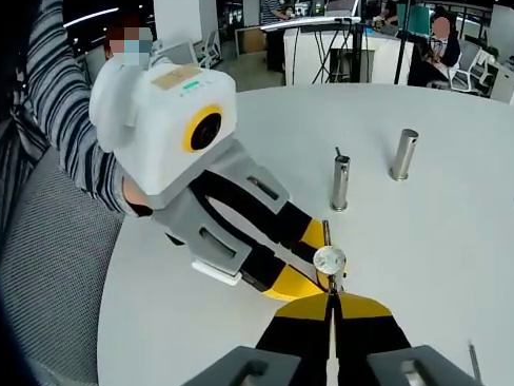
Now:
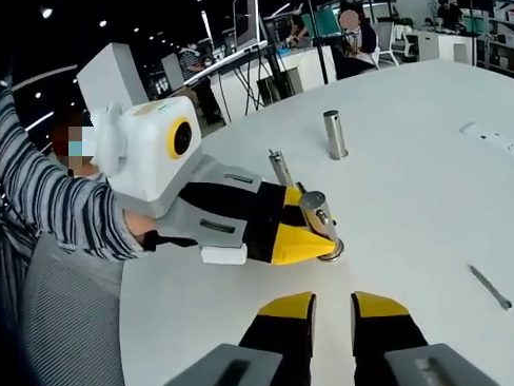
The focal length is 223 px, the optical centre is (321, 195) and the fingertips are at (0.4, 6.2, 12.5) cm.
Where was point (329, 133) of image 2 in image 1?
[399, 151]
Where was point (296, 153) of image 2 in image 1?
[358, 154]
